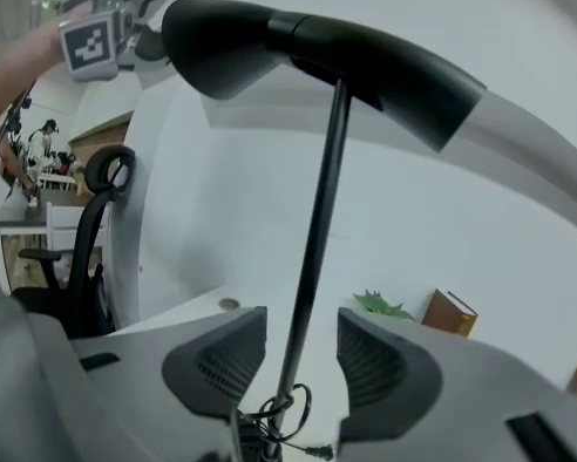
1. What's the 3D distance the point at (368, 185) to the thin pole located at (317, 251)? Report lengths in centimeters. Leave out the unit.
42.7
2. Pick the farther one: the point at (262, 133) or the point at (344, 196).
point at (262, 133)
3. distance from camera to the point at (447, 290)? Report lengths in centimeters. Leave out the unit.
37.4
